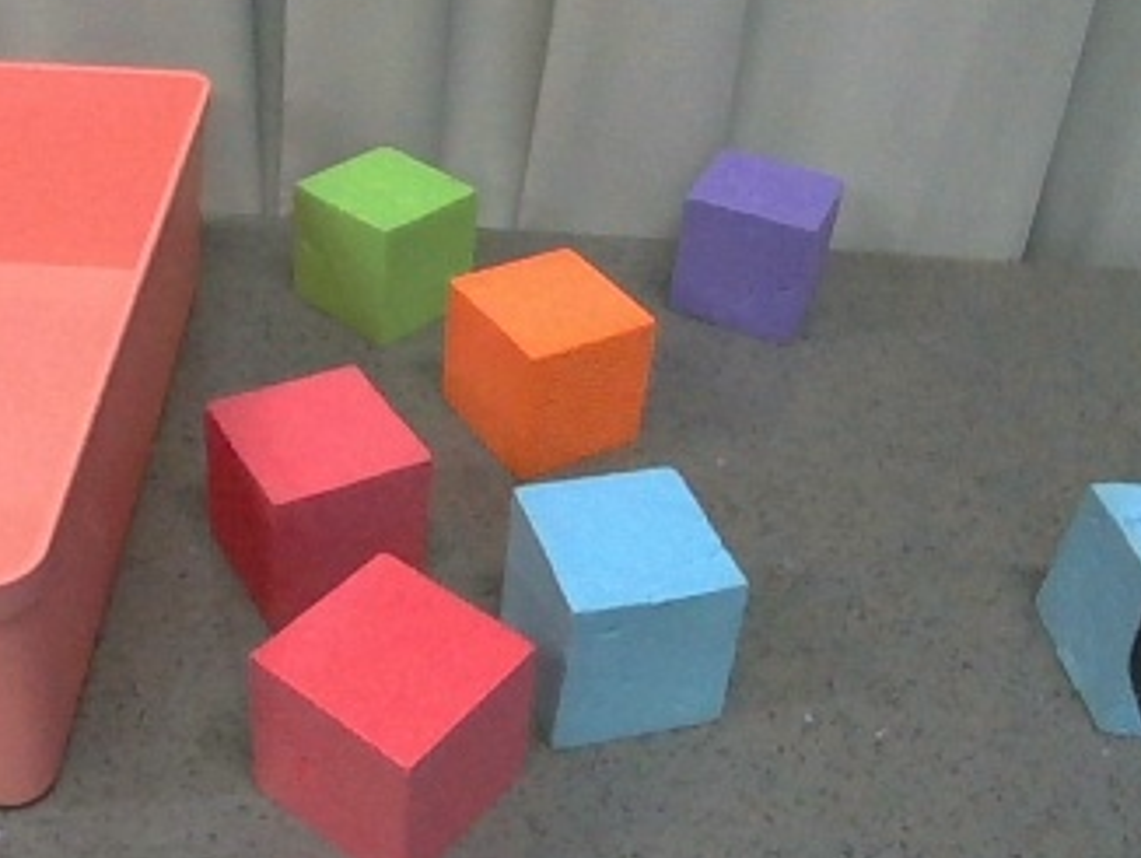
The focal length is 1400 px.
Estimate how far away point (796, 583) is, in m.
0.519
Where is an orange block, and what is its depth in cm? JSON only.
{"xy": [547, 351], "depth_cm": 53.2}
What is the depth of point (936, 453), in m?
0.593
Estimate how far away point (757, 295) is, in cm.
64.8
